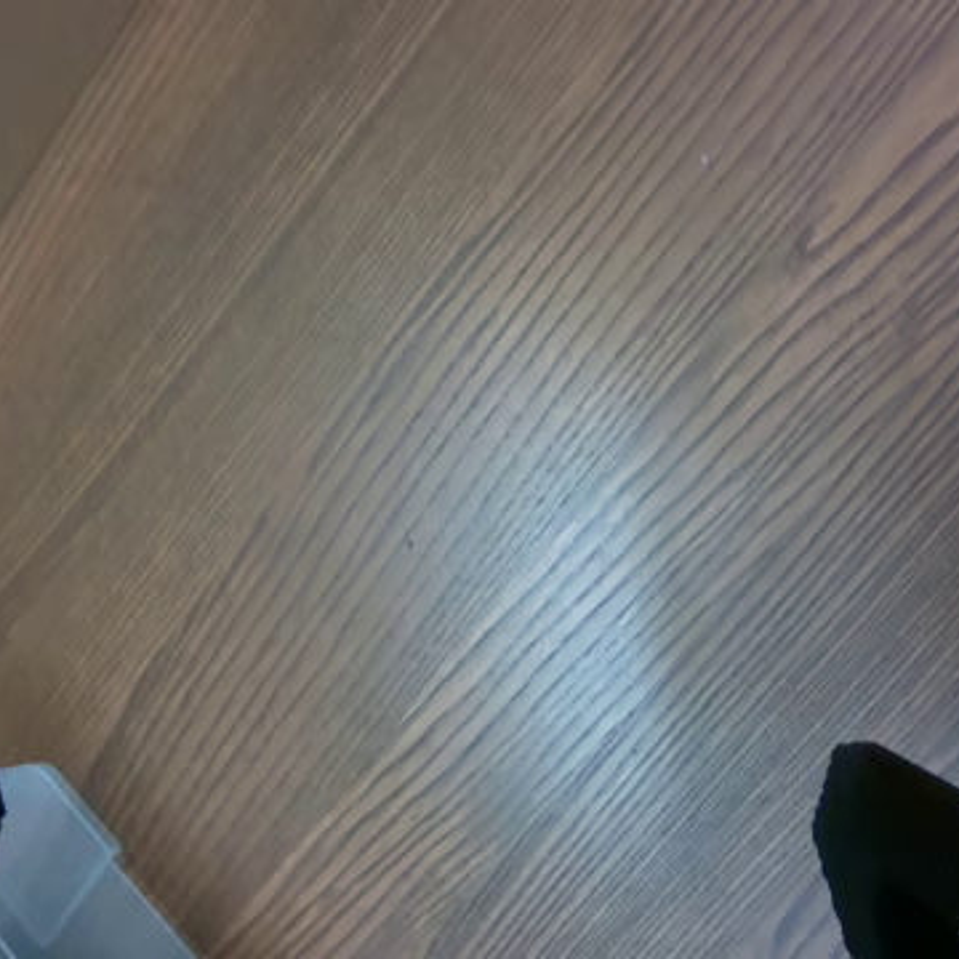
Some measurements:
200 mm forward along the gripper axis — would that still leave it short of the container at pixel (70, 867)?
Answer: yep
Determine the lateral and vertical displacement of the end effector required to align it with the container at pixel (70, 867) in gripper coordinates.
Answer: 6.7 in to the left, 11.9 in down
